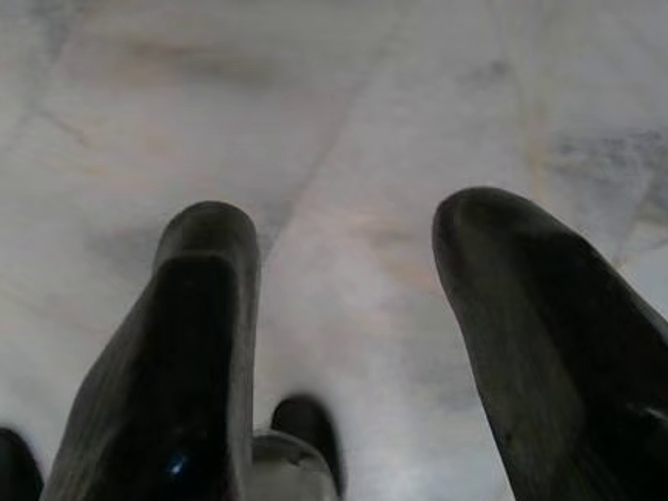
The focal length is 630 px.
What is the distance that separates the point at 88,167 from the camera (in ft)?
2.127

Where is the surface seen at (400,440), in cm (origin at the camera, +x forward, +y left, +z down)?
(62.2, -6.3, 18.4)

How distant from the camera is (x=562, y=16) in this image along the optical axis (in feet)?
2.207

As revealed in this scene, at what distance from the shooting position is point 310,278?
63.9 centimetres

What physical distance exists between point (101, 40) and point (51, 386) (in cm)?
37.8

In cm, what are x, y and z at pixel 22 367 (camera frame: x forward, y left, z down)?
(62.5, 32.3, 12.2)

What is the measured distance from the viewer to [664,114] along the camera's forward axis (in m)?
0.663

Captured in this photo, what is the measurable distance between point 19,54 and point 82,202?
0.192m

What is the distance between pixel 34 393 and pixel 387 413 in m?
0.360

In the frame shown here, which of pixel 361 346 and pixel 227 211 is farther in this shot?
pixel 361 346

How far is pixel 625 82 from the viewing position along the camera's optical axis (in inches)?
26.24

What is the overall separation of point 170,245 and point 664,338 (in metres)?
0.063

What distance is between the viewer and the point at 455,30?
669 mm

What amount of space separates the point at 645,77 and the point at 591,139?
8.9 centimetres

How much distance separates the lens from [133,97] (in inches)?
25.86

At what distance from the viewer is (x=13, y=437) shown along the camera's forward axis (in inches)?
24.36

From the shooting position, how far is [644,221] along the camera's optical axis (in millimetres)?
657

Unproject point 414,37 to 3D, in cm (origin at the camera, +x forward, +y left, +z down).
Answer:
(66.8, -8.6, -22.9)

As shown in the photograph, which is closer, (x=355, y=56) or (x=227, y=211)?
(x=227, y=211)

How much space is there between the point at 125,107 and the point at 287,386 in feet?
1.129
